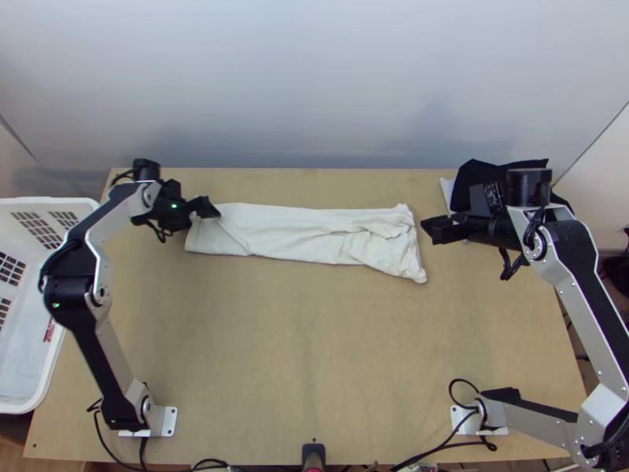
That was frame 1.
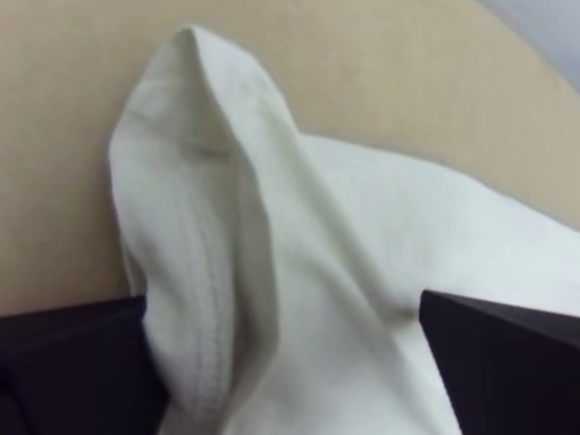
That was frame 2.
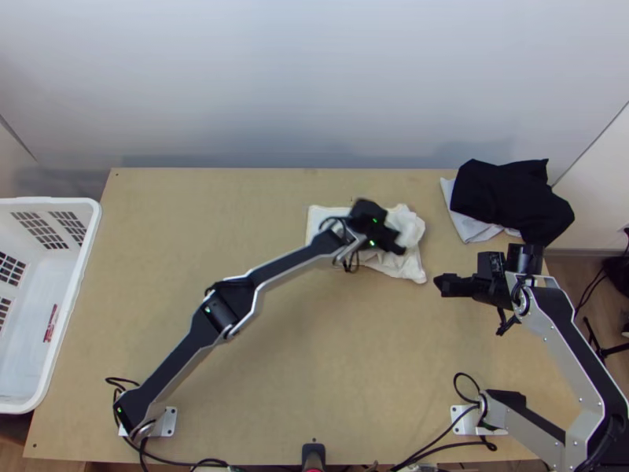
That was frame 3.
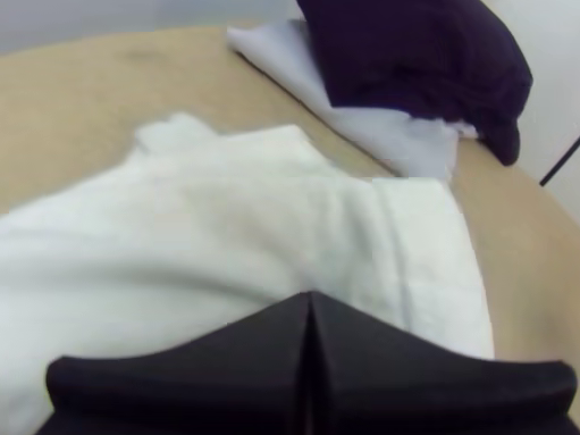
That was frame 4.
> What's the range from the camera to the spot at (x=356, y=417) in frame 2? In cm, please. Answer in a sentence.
The spot at (x=356, y=417) in frame 2 lies at roughly 11.6 centimetres from the camera.
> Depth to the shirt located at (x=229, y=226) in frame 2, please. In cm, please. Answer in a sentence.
The estimated depth of the shirt located at (x=229, y=226) in frame 2 from the camera is 9.6 centimetres.
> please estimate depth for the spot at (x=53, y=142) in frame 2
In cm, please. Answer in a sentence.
Measured from the camera, the spot at (x=53, y=142) in frame 2 is 9.7 centimetres away.
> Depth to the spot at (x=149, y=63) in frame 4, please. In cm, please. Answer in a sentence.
Relative to the camera, the spot at (x=149, y=63) in frame 4 sits at a depth of 25.5 centimetres.
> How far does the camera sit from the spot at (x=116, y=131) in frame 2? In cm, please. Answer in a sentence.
The spot at (x=116, y=131) in frame 2 lies at roughly 10.4 centimetres from the camera.
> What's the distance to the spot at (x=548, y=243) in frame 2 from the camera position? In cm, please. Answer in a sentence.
The depth at the spot at (x=548, y=243) in frame 2 is 19.4 centimetres.
